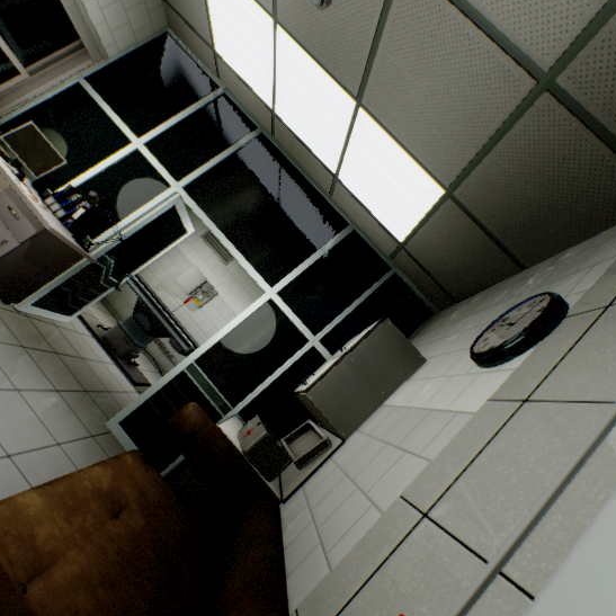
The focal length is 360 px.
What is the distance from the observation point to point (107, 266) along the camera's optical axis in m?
4.09

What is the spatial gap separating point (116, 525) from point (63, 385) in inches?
90.6

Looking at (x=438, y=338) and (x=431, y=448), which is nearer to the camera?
(x=431, y=448)

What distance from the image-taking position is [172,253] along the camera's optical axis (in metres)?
7.57

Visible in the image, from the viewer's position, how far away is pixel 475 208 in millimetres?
2632

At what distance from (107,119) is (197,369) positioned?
121 inches

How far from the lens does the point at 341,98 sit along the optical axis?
9.69 feet

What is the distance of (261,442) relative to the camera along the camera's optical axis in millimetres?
2330

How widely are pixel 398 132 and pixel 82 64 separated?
12.6 feet

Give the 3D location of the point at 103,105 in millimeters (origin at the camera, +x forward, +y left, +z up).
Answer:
(4157, 2358, 2333)

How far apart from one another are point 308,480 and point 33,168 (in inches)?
158

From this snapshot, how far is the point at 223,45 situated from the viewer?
3.81 meters

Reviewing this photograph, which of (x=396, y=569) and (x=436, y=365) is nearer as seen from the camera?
(x=396, y=569)

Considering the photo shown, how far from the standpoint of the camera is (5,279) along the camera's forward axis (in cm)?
315

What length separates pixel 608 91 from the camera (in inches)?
63.4

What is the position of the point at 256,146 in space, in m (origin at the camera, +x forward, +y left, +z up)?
(4.26, 0.61, 1.90)

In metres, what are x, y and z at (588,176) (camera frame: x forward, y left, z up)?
(1.90, -1.47, 0.69)

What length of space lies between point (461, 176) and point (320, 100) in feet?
4.79

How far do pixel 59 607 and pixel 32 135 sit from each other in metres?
4.33

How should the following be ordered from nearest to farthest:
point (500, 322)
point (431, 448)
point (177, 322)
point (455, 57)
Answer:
point (431, 448)
point (500, 322)
point (455, 57)
point (177, 322)

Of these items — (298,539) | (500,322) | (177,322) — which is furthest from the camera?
(177,322)

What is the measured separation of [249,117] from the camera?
4316 mm

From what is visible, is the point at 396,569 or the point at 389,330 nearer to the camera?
the point at 396,569
